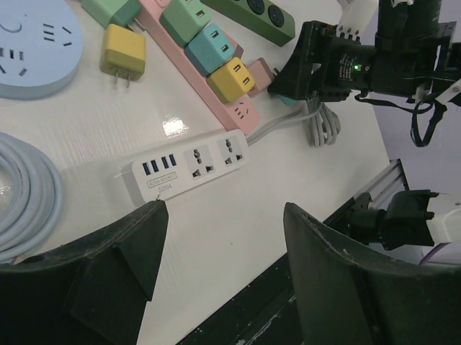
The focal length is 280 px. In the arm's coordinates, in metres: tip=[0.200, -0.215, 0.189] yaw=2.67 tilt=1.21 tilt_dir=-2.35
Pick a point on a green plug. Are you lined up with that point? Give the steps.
Green plug: pixel (119, 12)
Going straight down, the gripper lands at: (121, 218)
Error right in the picture: about -0.030 m
Error up in the picture: about 0.210 m
Picture right, in the arm's axes = (cos(yaw), sin(yaw)) = (cos(2.67), sin(2.67)) = (-0.891, 0.454)
Picture up, in the arm's axes = (-sin(yaw), cos(yaw)) = (-0.454, -0.891)
Move = error right * picture right + error up * picture up = -0.030 * (-0.891, 0.454) + 0.210 * (-0.454, -0.891) = (-0.069, -0.201) m
New position = tip + move = (0.200, -0.215) + (-0.069, -0.201) = (0.131, -0.416) m
Length of the move = sqrt((-0.069)^2 + (-0.201)^2) = 0.213 m
Lined up (within 0.02 m)? 0.213 >= 0.02, so no
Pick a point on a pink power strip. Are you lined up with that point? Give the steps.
Pink power strip: pixel (238, 115)
Going straight down, the gripper lands at: (121, 218)
Error right in the picture: about 0.131 m
Error up in the picture: about 0.140 m
Picture right, in the arm's axes = (cos(yaw), sin(yaw)) = (cos(2.67), sin(2.67)) = (-0.891, 0.454)
Picture up, in the arm's axes = (-sin(yaw), cos(yaw)) = (-0.454, -0.891)
Move = error right * picture right + error up * picture up = 0.131 * (-0.891, 0.454) + 0.140 * (-0.454, -0.891) = (-0.180, -0.065) m
New position = tip + move = (0.200, -0.215) + (-0.180, -0.065) = (0.020, -0.280) m
Length of the move = sqrt((-0.180)^2 + (-0.065)^2) = 0.191 m
Lined up (within 0.02 m)? 0.191 >= 0.02, so no
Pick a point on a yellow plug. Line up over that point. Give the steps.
Yellow plug: pixel (124, 46)
Going straight down, the gripper lands at: (121, 218)
Error right in the picture: about -0.022 m
Error up in the picture: about 0.174 m
Picture right, in the arm's axes = (cos(yaw), sin(yaw)) = (cos(2.67), sin(2.67)) = (-0.891, 0.454)
Picture up, in the arm's axes = (-sin(yaw), cos(yaw)) = (-0.454, -0.891)
Move = error right * picture right + error up * picture up = -0.022 * (-0.891, 0.454) + 0.174 * (-0.454, -0.891) = (-0.059, -0.165) m
New position = tip + move = (0.200, -0.215) + (-0.059, -0.165) = (0.141, -0.380) m
Length of the move = sqrt((-0.059)^2 + (-0.165)^2) = 0.175 m
Lined up to begin with (within 0.02 m)? 0.175 >= 0.02, so no
